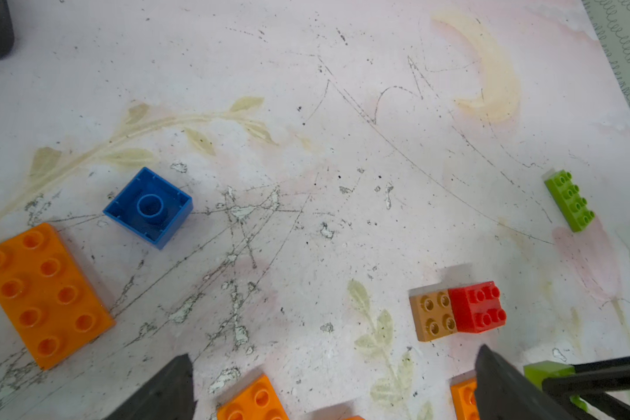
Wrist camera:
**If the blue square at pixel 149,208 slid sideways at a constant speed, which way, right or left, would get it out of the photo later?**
right

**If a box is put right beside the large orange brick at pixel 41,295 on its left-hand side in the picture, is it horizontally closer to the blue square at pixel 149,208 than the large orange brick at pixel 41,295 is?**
no

